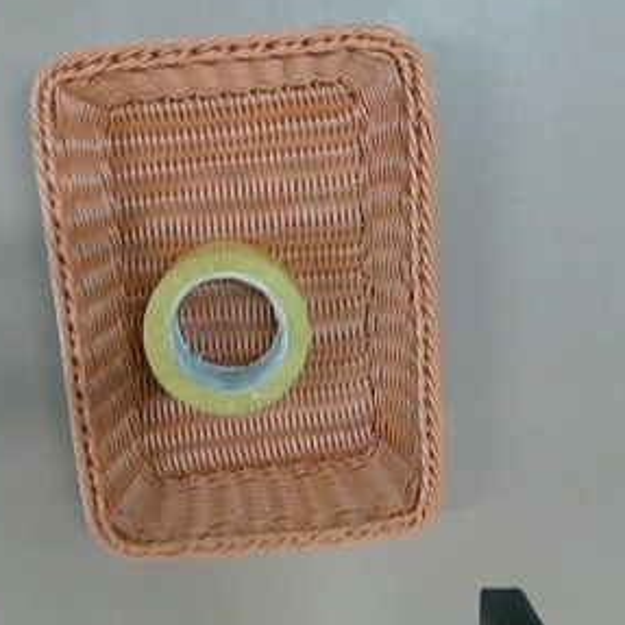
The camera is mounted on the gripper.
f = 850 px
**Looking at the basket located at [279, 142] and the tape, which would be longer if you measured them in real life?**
basket

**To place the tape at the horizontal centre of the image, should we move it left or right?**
right

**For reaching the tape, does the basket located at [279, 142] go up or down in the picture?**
down

